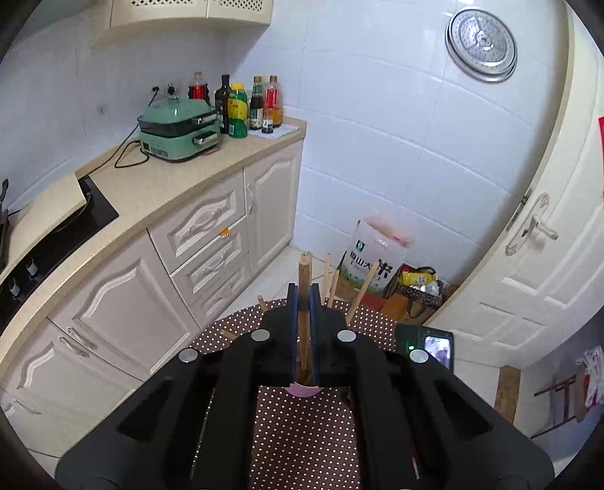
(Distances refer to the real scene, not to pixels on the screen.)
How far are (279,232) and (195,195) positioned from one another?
2.182ft

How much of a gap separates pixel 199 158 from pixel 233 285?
60.5 centimetres

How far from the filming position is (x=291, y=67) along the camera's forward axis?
824 mm

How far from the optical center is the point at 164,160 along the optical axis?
0.680 meters

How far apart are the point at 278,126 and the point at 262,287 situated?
32.43 inches

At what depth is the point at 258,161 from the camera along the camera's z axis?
803 millimetres

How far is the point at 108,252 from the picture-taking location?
15.83 inches

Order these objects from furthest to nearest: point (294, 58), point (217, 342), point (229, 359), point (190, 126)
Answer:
point (294, 58) → point (190, 126) → point (217, 342) → point (229, 359)

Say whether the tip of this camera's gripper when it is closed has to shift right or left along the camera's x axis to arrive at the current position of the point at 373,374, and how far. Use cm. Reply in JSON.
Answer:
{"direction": "right", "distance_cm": 2.0}

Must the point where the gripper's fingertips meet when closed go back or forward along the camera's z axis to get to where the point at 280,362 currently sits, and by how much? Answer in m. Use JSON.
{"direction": "back", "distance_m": 0.062}

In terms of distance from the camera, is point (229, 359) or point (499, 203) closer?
point (229, 359)

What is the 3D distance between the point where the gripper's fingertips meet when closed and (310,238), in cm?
122.0

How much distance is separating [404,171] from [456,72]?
46.2 centimetres

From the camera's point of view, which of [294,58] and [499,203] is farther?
[294,58]

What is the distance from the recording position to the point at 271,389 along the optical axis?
322 mm

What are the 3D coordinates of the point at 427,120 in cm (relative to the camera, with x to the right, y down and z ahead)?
(45.1, -41.2, 68.6)

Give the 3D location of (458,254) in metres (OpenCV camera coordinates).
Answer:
(0.711, 0.097, 0.896)

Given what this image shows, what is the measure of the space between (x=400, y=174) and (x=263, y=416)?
0.914 m

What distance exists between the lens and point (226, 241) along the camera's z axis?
851mm

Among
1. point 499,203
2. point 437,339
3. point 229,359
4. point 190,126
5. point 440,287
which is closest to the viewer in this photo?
point 229,359

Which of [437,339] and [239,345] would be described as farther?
[437,339]

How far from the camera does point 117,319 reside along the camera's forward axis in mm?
481

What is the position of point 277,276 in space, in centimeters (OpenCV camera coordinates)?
(-14.4, 24.0, 129.9)

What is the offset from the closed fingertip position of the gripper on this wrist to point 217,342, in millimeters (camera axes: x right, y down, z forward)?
(-155, 164, 240)

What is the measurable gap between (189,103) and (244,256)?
679mm

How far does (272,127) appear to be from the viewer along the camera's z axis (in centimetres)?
95.4

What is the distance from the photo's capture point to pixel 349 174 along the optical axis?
3.262ft
